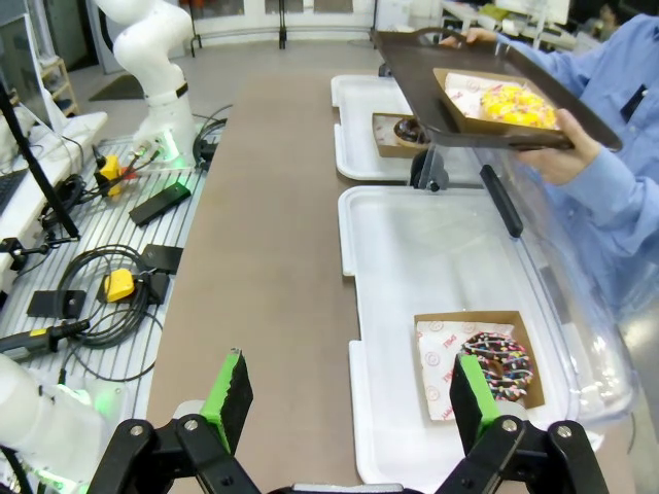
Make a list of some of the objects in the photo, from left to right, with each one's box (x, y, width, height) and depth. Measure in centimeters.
- white plastic tray: [332, 75, 149, 110]; 85.5 cm
- white plastic tray: [339, 186, 234, 307]; 52.7 cm
- brown cardboard box: [372, 113, 56, 45]; 74.9 cm
- chocolate donut: [393, 118, 36, 28]; 71.9 cm
- brown cardboard box: [415, 311, 130, 98]; 34.9 cm
- brown cardboard box: [433, 68, 130, 68]; 36.8 cm
- chocolate donut: [461, 332, 72, 69]; 37.2 cm
- clear plastic lid: [476, 149, 175, 278]; 37.9 cm
- yellow frosted donut: [481, 84, 75, 45]; 39.1 cm

